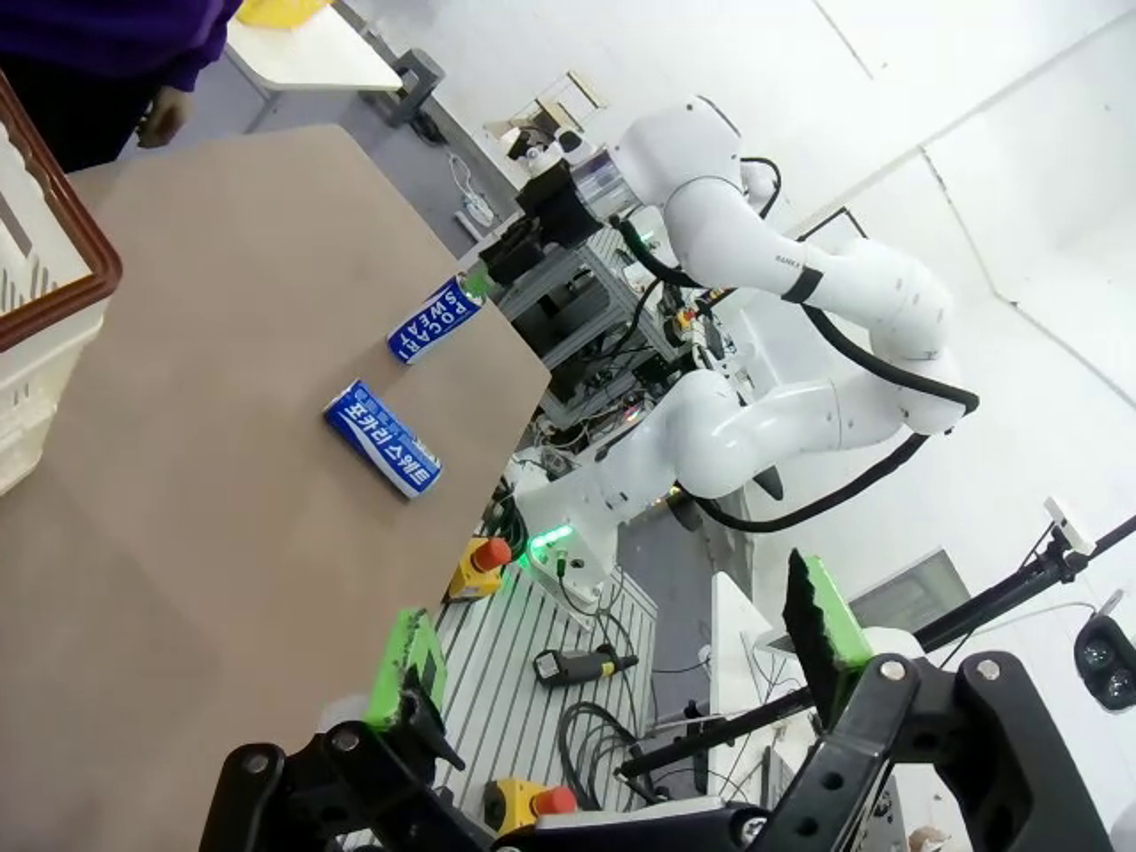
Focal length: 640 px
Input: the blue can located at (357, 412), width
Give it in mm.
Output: 49mm
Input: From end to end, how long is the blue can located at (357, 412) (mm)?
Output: 133mm
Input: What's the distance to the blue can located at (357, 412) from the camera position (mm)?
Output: 620mm
